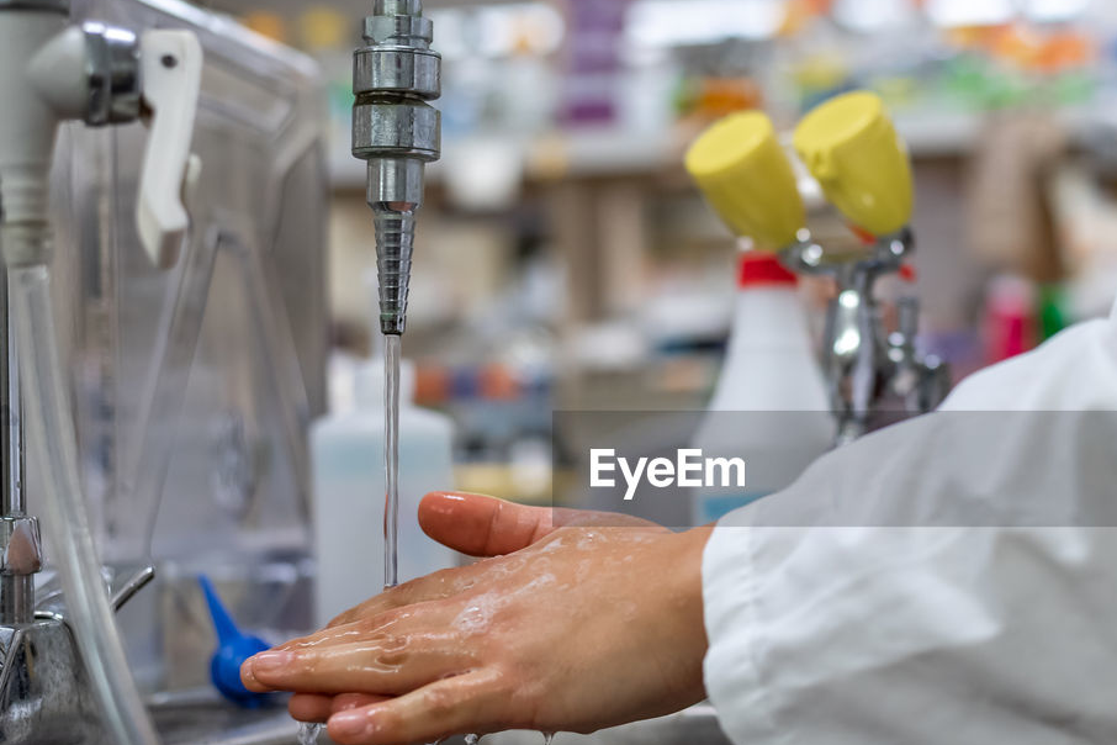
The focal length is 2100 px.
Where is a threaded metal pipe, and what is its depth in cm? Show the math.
Pixel: (393, 267)
Opposite edges: (392, 334), (393, 211)
Apparent span = sqrt((393 - 392)^2 + (334 - 211)^2) = 123 px
True span: about 4.7 cm
Distance = focal length * true span / apparent span = 2100 * 4.7 / 123 = 80.2 cm
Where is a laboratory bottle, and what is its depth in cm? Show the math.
Pixel: (765, 392)
Opposite edges: (748, 503), (779, 263)
Apparent span = sqrt((779 - 748)^2 + (503 - 263)^2) = 242 px
True span: about 12.8 cm
Distance = focal length * true span / apparent span = 2100 * 12.8 / 242 = 111.1 cm
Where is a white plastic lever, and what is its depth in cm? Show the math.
Pixel: (169, 142)
Opposite edges: (159, 264), (175, 31)
Apparent span = sqrt((175 - 159)^2 + (264 - 31)^2) = 234 px
True span: about 9.7 cm
Distance = focal length * true span / apparent span = 2100 * 9.7 / 234 = 87.1 cm
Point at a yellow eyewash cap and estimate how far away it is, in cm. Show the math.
Pixel: (858, 162)
Opposite edges: (826, 101), (898, 230)
Apparent span = sqrt((898 - 826)^2 + (230 - 101)^2) = 148 px
True span: about 7.1 cm
Distance = focal length * true span / apparent span = 2100 * 7.1 / 148 = 100.7 cm
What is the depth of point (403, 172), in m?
0.81
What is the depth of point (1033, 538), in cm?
70.8
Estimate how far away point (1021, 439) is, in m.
0.72
